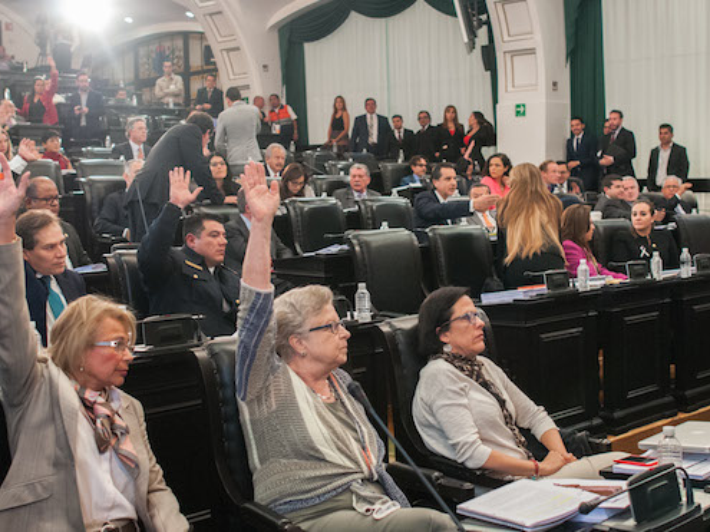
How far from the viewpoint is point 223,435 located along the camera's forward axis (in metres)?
2.23

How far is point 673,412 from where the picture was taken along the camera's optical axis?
424cm

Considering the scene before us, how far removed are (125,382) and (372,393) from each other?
1.07 metres

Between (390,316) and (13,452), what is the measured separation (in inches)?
84.7

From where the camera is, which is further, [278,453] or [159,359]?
[159,359]

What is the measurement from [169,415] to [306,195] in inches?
167

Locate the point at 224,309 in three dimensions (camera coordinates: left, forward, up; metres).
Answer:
(0.51, 3.46, -0.17)

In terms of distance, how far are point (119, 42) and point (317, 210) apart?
16.2 metres

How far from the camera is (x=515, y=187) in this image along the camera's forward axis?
4399 mm

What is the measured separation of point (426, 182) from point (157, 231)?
4977 mm

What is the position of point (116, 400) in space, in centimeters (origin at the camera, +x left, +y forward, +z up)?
(56, 209, -32)

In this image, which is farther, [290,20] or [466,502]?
[290,20]

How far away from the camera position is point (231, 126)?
7654mm

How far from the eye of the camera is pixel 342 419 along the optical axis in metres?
2.27

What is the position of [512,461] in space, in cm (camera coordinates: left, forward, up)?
(-45, 249, -56)

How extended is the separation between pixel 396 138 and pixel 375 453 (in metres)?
9.96

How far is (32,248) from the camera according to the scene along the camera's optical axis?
2791 millimetres

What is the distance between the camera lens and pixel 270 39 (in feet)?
47.4

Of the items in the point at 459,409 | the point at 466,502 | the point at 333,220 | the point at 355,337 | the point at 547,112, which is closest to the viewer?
the point at 466,502

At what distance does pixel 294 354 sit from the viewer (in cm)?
228

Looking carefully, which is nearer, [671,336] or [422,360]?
[422,360]

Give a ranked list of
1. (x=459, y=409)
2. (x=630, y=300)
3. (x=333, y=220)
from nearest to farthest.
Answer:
(x=459, y=409) → (x=630, y=300) → (x=333, y=220)

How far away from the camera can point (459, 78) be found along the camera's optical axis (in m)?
12.3
